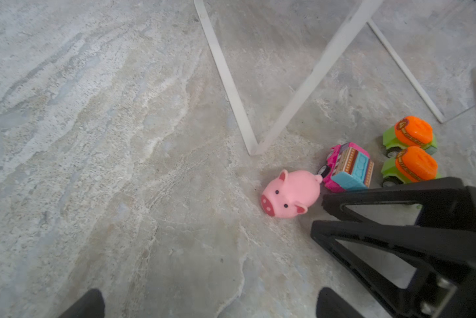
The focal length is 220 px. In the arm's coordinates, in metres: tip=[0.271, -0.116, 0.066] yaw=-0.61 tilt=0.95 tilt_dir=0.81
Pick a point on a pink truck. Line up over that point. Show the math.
Pink truck: pixel (349, 172)
Spot straight below the gripper: (190, 297)
Offset right in the image ≈ 0.119 m
Offset up in the image ≈ 0.082 m
Image right, in the arm's axes = (cos(yaw), sin(yaw)) = (cos(-0.61), sin(-0.61)) = (0.820, -0.573)
Image up, in the arm's axes = (-sin(yaw), cos(yaw)) = (0.573, 0.820)
Move = offset right × image right + offset up × image up = 0.119 × (0.820, -0.573) + 0.082 × (0.573, 0.820) = (0.145, -0.001) m
Goal = tip + move = (0.271, -0.116) + (0.145, -0.001) = (0.416, -0.117) m
Distance to move = √(0.145² + (-0.001)²) = 0.145 m
Lined up already (within 0.02 m)? 0.145 ≥ 0.02, so no
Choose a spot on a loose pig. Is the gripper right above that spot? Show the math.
Loose pig: pixel (291, 193)
Spot straight below the gripper: (190, 297)
Offset right in the image ≈ 0.070 m
Offset up in the image ≈ 0.065 m
Image right, in the arm's axes = (cos(yaw), sin(yaw)) = (cos(-0.61), sin(-0.61)) = (0.820, -0.573)
Image up, in the arm's axes = (-sin(yaw), cos(yaw)) = (0.573, 0.820)
Move = offset right × image right + offset up × image up = 0.070 × (0.820, -0.573) + 0.065 × (0.573, 0.820) = (0.095, 0.013) m
Goal = tip + move = (0.271, -0.116) + (0.095, 0.013) = (0.366, -0.103) m
Distance to move = √(0.095² + 0.013²) = 0.096 m
Lined up (within 0.02 m)? 0.096 ≥ 0.02, so no
